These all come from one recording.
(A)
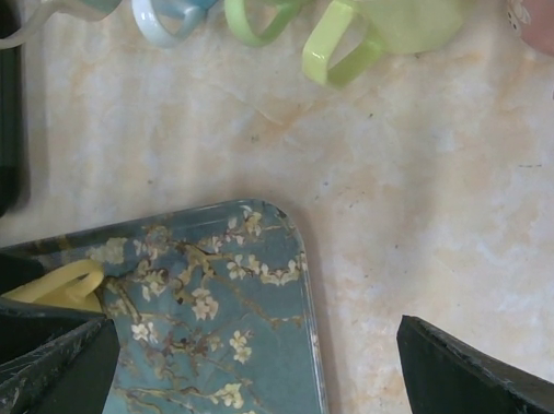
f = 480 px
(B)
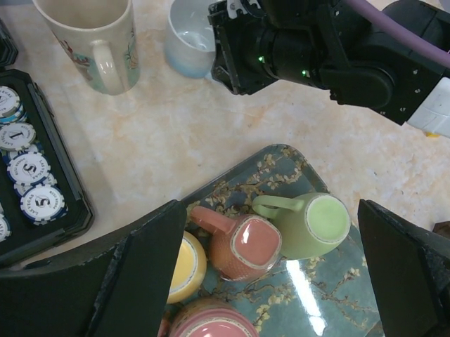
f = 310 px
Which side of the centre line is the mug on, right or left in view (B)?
right
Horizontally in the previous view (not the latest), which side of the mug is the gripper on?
left
